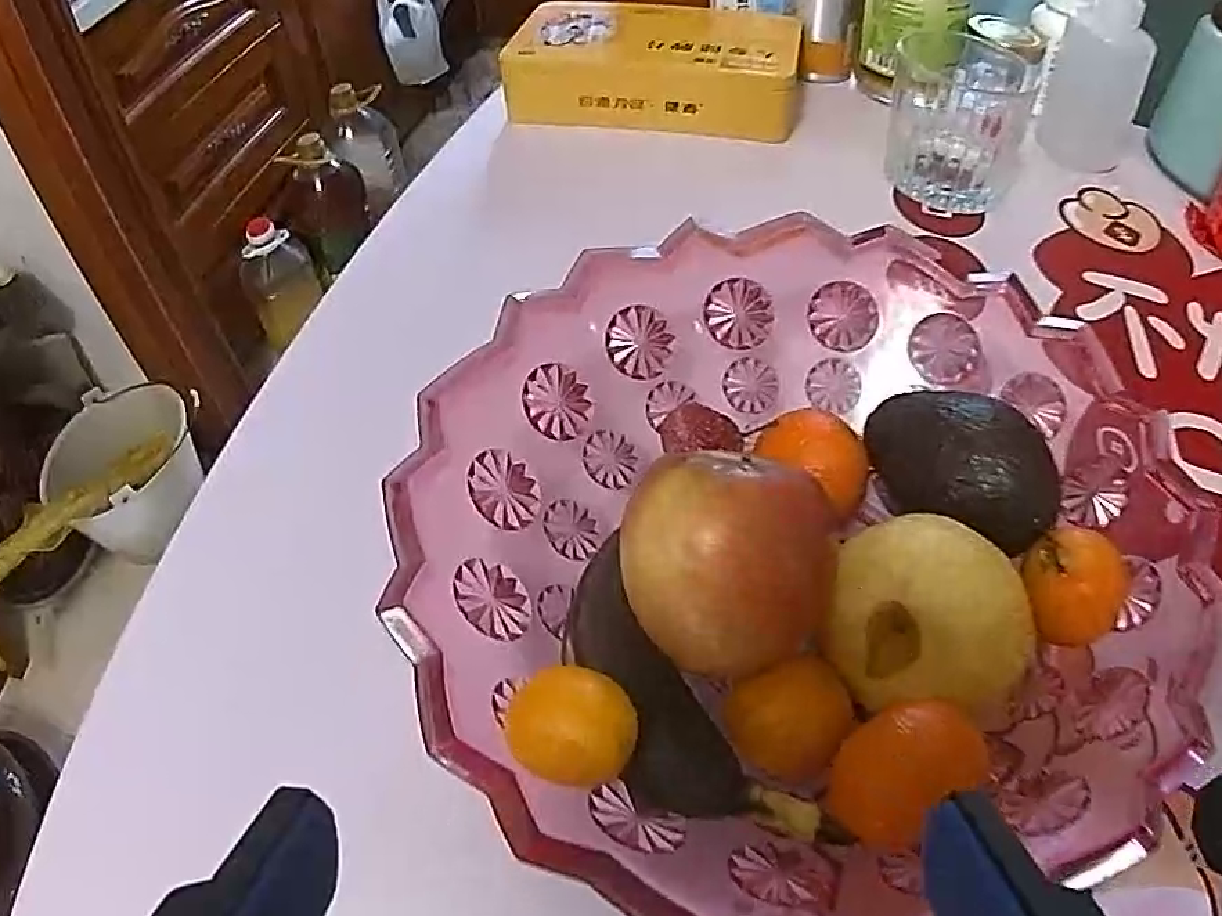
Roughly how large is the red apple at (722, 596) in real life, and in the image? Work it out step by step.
Physical span ≈ 6.2 cm
Opposite edges: (712, 676), (740, 456)
Span in pixels = √((740 - 712)² + (676 - 456)²) = 222 px
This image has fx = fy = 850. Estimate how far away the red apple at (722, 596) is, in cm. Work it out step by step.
Distance = focal length × physical span / span in pixels = 850 × 6.2 / 222 = 23.7 cm
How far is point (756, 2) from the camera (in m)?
0.50
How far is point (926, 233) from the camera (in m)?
0.42
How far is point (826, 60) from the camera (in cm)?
49.3
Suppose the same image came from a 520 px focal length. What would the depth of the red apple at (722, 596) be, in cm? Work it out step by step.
Distance = focal length × physical span / span in pixels = 520 × 6.2 / 222 = 14.5 cm
